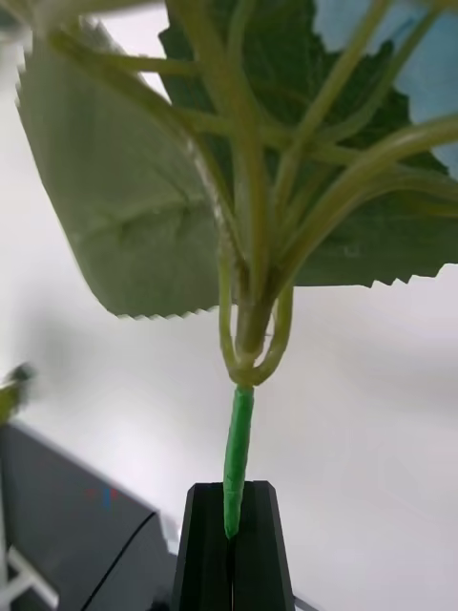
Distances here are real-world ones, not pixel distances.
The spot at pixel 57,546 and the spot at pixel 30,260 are 253.3 centimeters apart.
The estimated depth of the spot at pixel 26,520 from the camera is 256.7 centimeters.
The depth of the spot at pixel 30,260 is 52.9 centimeters.
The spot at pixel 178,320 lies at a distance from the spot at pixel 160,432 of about 13.7 centimeters.
